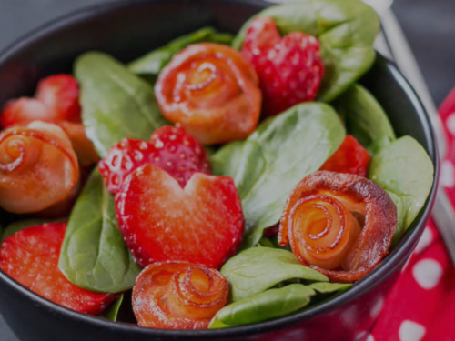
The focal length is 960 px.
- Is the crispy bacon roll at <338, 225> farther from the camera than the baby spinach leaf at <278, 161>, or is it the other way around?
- the baby spinach leaf
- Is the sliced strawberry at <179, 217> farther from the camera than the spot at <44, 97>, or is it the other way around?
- the spot at <44, 97>
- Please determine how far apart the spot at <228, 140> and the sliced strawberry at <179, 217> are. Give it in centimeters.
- about 4.7 cm
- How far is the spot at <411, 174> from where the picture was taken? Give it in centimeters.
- about 27.9 cm
